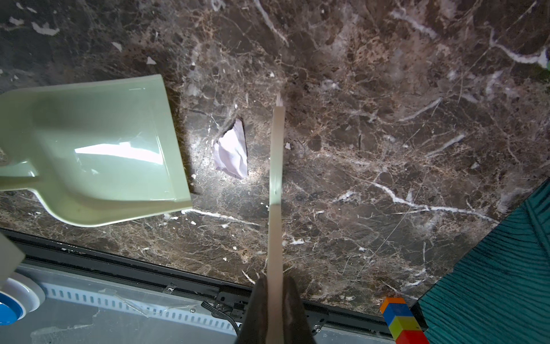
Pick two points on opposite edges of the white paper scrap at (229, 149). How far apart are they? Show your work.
Real size ≈ 3.6 cm
Edges: (214, 150), (246, 148)
Size in the image = sqrt((246 - 214)^2 + (150 - 148)^2) = 32 px
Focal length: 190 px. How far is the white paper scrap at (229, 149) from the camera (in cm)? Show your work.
Depth = focal length * real size / size in the image = 190 * 3.6 / 32 = 21.4 cm
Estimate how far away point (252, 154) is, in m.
0.217
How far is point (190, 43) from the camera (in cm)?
17.1
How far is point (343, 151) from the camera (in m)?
0.218
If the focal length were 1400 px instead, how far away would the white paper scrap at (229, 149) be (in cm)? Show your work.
Depth = focal length * real size / size in the image = 1400 * 3.6 / 32 = 157.5 cm
